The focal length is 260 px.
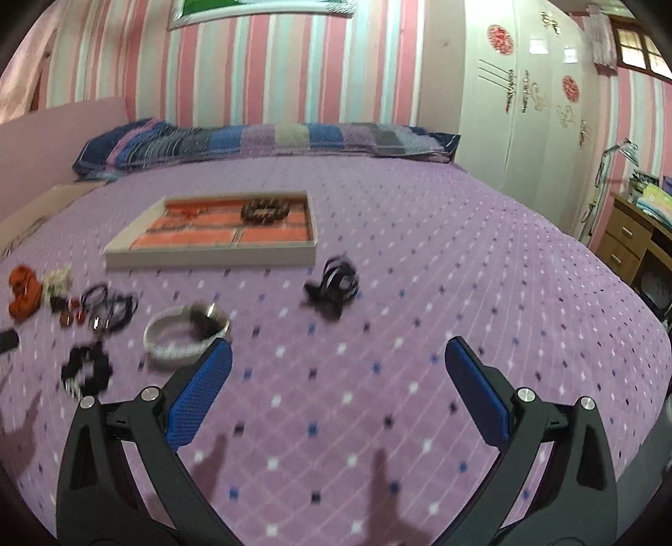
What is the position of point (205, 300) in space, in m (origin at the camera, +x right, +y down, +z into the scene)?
(-0.145, 0.037, 0.263)

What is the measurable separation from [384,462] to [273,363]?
4.71 inches

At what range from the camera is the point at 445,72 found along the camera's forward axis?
3.822 feet

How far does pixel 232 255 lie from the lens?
1.022 feet

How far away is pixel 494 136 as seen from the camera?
47.01 inches

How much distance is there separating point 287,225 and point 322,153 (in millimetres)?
830

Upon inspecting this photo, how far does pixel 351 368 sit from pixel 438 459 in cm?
10.4

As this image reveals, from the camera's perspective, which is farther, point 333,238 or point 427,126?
point 427,126

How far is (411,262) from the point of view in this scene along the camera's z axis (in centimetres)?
36.1

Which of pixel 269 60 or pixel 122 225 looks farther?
pixel 269 60

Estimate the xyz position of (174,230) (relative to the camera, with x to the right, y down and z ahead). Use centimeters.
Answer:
(-29.6, -6.8, 40.9)

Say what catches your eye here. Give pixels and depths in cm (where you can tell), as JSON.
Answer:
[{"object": "jewelry tray", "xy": [210, 252], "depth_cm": 30.5}, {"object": "beaded bracelet", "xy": [265, 211]}]

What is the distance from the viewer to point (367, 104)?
62.57 inches

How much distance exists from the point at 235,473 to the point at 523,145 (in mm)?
1932

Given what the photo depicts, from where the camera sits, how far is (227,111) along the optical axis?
147.8 cm

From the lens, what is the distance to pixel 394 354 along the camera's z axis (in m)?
0.217

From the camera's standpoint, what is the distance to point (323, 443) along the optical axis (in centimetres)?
14.8

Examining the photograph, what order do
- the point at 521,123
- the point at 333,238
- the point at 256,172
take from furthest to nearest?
the point at 521,123
the point at 256,172
the point at 333,238
